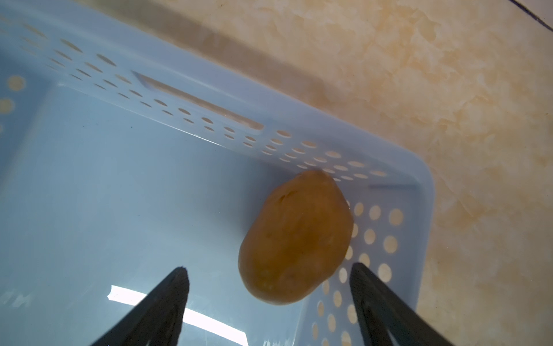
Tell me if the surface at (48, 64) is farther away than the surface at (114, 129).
Nope
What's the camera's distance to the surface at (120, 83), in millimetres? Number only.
108
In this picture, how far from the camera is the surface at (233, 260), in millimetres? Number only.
153
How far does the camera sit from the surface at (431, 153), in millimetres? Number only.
202
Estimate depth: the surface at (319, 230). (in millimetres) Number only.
118
